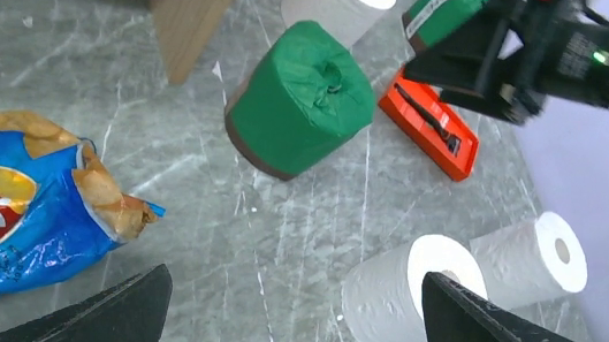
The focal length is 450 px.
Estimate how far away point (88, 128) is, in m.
0.39
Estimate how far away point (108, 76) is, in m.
0.42
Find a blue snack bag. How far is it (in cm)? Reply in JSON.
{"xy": [14, 211], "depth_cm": 25.7}
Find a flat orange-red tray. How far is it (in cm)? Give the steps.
Pixel: (428, 124)
Edges: (390, 83), (473, 166)
Size in the image = √((473 − 390)² + (166 − 83)²) = 117 px
True size ≈ 17.8 cm
Distance = focal length × true size / size in the image = 450 × 17.8 / 117 = 68.5 cm
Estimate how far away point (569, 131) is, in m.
0.81
